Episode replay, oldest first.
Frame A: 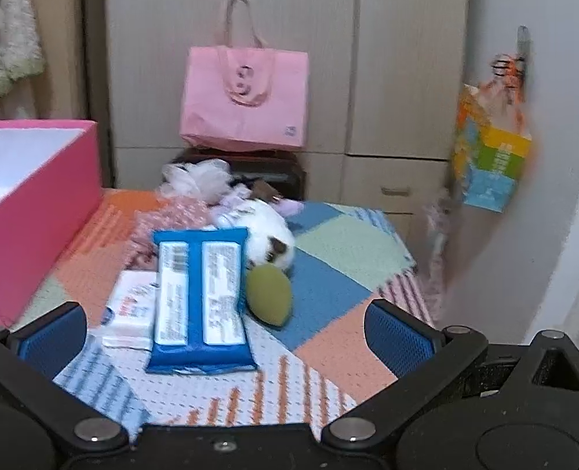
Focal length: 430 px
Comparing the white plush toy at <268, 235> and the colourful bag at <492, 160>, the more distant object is the colourful bag.
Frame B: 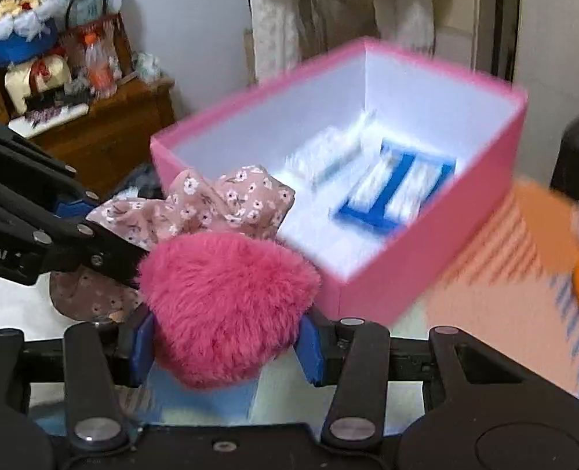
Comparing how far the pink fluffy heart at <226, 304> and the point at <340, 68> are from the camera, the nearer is the pink fluffy heart at <226, 304>.
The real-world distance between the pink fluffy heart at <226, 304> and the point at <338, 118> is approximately 404 mm.
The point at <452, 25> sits 1120 mm from the camera.
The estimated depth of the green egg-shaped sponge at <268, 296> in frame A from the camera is 350 mm.
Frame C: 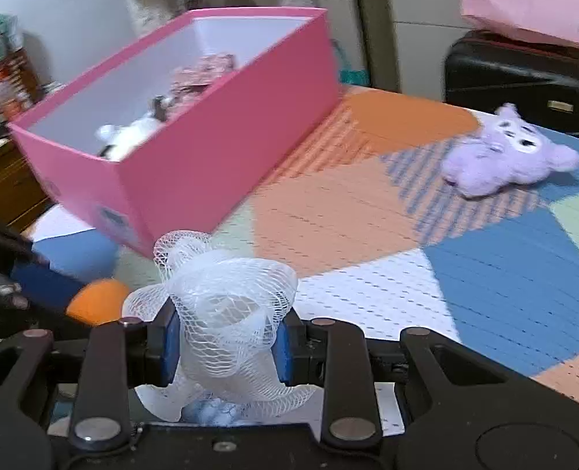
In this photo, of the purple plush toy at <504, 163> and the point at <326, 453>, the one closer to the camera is the point at <326, 453>.
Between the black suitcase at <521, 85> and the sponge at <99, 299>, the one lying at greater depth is the black suitcase.
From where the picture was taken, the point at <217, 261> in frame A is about 343 mm away.
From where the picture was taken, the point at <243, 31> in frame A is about 1075 mm away.
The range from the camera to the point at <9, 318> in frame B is 619 mm.
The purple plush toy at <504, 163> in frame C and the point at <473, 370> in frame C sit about 275 mm from each other.
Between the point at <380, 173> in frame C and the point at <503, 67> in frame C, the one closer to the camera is the point at <380, 173> in frame C.
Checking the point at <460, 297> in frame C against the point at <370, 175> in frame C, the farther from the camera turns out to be the point at <370, 175> in frame C.
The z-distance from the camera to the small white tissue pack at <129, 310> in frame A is 319 mm.
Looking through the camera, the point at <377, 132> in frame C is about 416 mm away.
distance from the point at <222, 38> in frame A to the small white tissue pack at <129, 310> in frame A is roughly 964 mm
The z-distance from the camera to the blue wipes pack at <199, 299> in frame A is 324 mm.
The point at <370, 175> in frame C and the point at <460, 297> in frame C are 146 mm apart.
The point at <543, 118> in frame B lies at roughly 957 mm from the camera.
